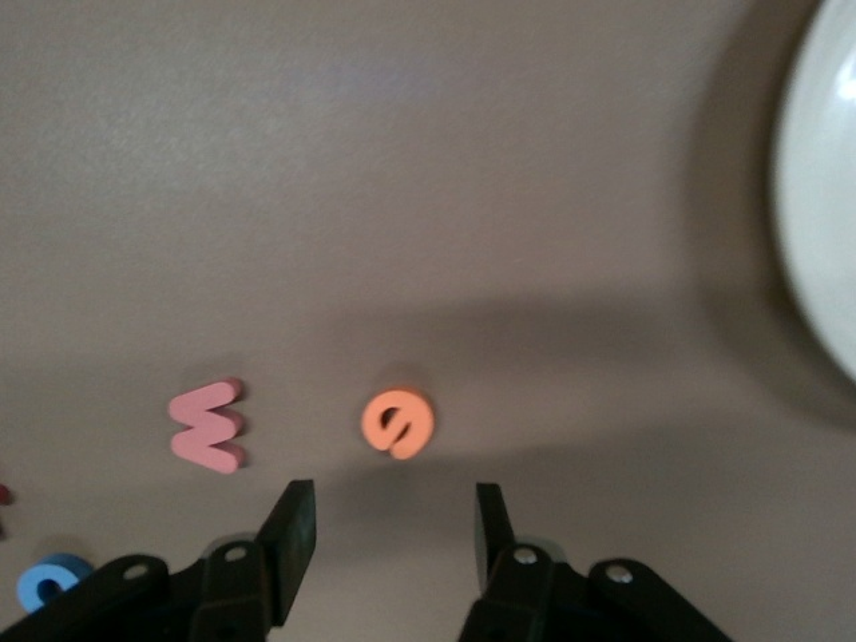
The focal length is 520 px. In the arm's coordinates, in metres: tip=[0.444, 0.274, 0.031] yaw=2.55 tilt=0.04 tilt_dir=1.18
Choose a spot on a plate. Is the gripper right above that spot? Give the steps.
Plate: pixel (816, 150)
Where the gripper would land: (401, 460)
Error right in the picture ≈ 0.143 m
Error up in the picture ≈ 0.114 m
Picture right, in the arm's axes = (cos(yaw), sin(yaw)) = (cos(2.55), sin(2.55)) = (-0.830, 0.558)
Picture up, in the arm's axes = (-sin(yaw), cos(yaw)) = (-0.558, -0.830)
Move = error right · picture right + error up · picture up = 0.143 · (-0.830, 0.558) + 0.114 · (-0.558, -0.830) = (-0.182, -0.015) m
Target = tip + move = (0.444, 0.274) + (-0.182, -0.015) = (0.262, 0.259) m
Length of the move = √((-0.182)² + (-0.015)²) = 0.183 m
Lined up (within 0.02 m)? 0.183 ≥ 0.02, so no
